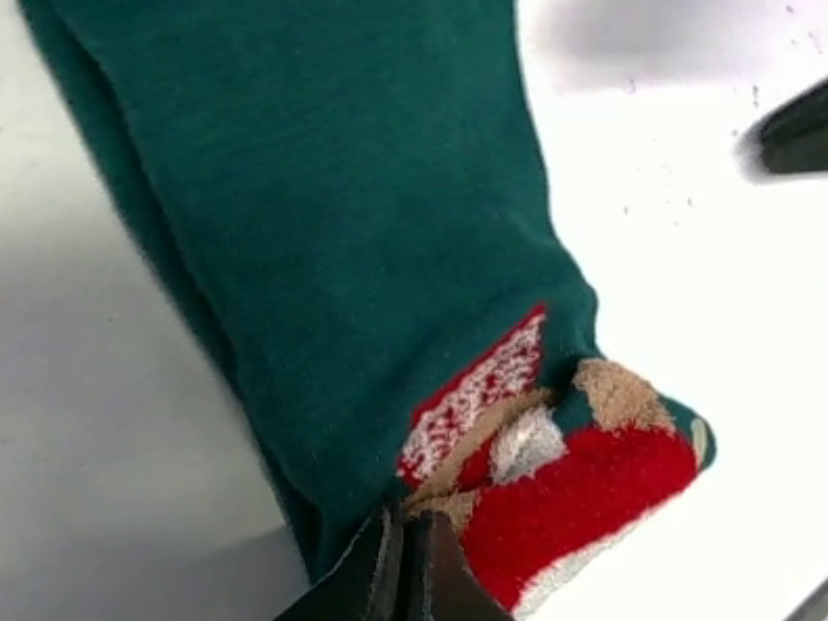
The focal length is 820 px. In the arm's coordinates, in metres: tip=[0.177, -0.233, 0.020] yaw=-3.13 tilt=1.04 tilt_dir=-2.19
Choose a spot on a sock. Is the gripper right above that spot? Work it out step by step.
Sock: pixel (306, 82)
Going straight down, the gripper lands at: (371, 513)
Offset right in the image ≈ -0.017 m
Offset up in the image ≈ 0.076 m
Image right, in the arm's axes = (cos(yaw), sin(yaw)) = (cos(-3.13), sin(-3.13)) = (-1.000, -0.012)
Image up, in the arm's axes = (-sin(yaw), cos(yaw)) = (0.012, -1.000)
Move = offset right × image right + offset up × image up = -0.017 × (-1.000, -0.012) + 0.076 × (0.012, -1.000) = (0.018, -0.076) m
Target = tip + move = (0.177, -0.233) + (0.018, -0.076) = (0.195, -0.309) m
Distance to move = √(0.018² + (-0.076)²) = 0.078 m
Lined up (within 0.02 m)? 0.078 ≥ 0.02, so no
